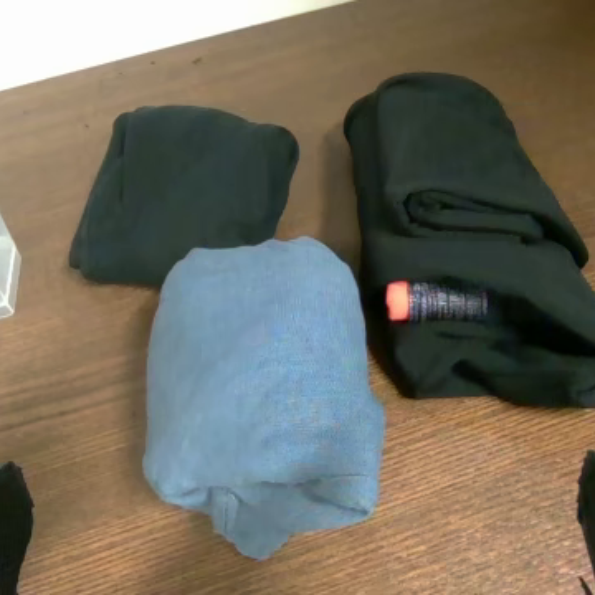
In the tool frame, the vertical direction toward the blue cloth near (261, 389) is down.
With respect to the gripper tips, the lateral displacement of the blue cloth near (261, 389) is 8 mm to the left.
